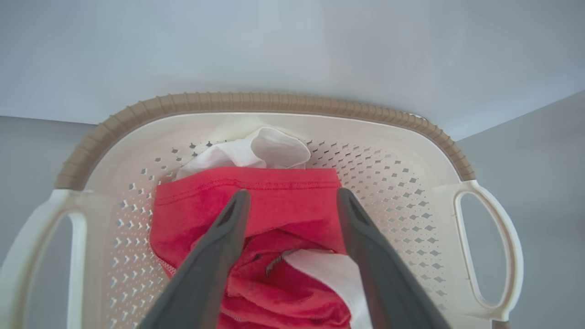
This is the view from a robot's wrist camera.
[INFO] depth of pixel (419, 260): 7.7 inches
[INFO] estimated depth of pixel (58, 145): 10.2 inches
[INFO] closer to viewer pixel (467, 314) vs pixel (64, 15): pixel (64, 15)
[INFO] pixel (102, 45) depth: 4.7 inches
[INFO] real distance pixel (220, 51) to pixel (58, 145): 11.0 inches
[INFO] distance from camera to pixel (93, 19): 4.0 inches
